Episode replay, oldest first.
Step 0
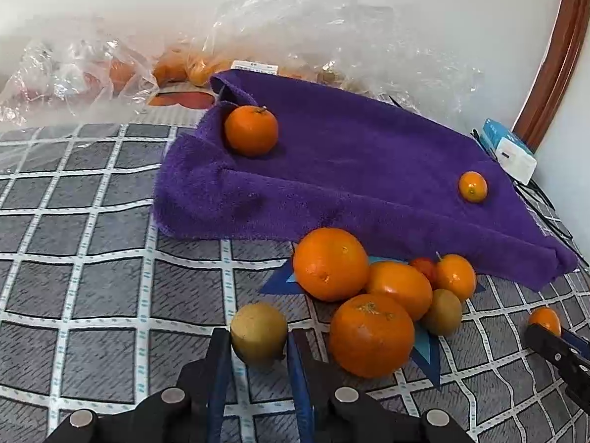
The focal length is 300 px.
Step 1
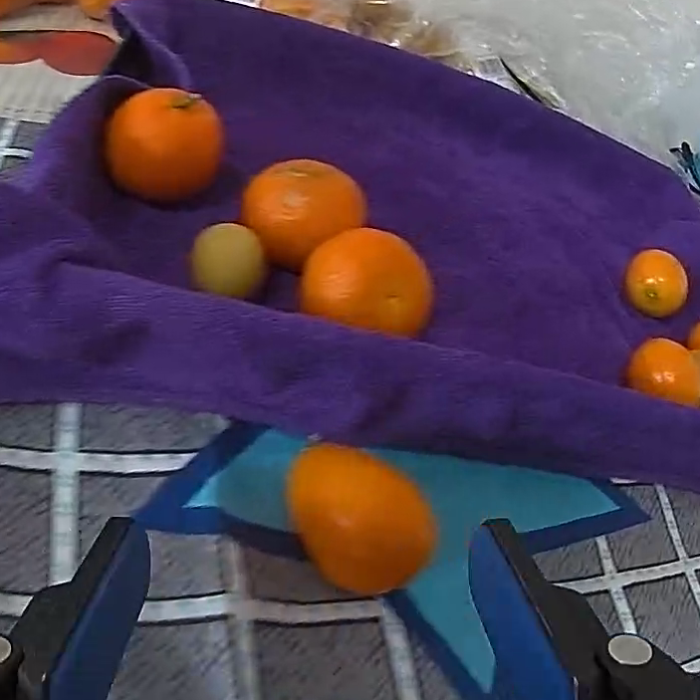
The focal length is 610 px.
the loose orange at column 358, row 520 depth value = 14 centimeters.
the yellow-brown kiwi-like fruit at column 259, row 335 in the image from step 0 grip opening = 2 centimeters.
